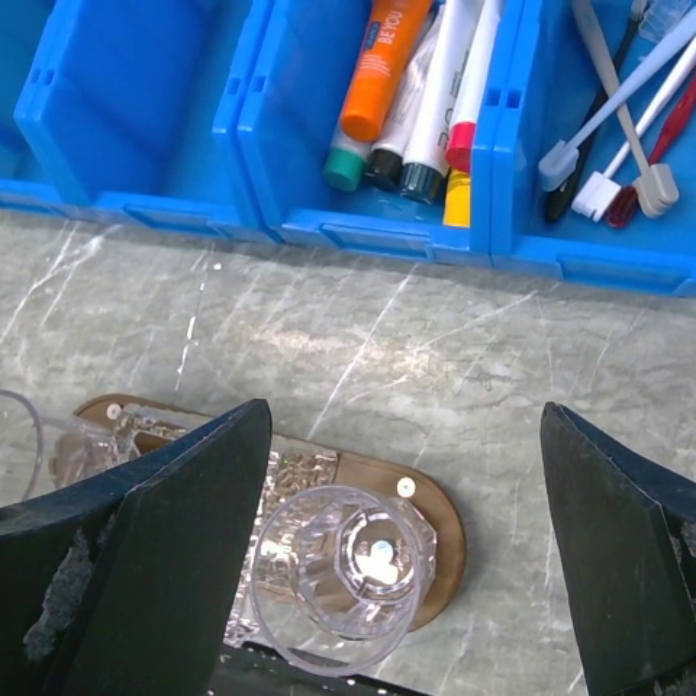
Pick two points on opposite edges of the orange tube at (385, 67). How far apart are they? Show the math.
True size ≈ 3.2 cm
Edge pixels: (358, 58), (402, 73)
Apparent size = √((402 − 358)² + (73 − 58)²) = 46 px
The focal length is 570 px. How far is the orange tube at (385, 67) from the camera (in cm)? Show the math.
Distance from the camera = focal length × true size / apparent size = 570 × 3.2 / 46 = 39.7 cm
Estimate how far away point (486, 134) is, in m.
0.295
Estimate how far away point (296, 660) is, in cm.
26.1
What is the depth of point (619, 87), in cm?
37.9
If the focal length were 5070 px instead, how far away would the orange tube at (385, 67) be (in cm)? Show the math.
Distance from the camera = focal length × true size / apparent size = 5070 × 3.2 / 46 = 352.7 cm
